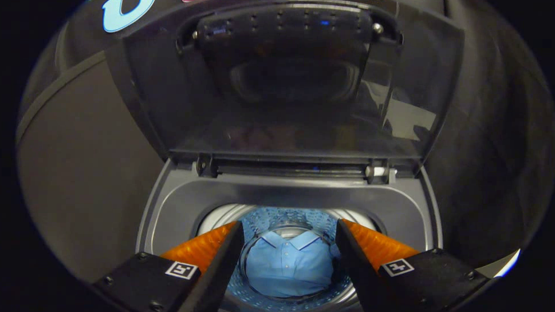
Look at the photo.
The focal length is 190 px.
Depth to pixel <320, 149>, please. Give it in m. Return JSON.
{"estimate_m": 0.220}

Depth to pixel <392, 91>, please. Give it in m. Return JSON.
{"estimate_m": 0.151}

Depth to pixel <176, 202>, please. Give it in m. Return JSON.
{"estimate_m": 0.231}

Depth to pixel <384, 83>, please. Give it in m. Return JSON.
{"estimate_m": 0.146}

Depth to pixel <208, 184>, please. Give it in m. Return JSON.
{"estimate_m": 0.241}

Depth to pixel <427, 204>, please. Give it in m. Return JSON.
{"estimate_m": 0.181}

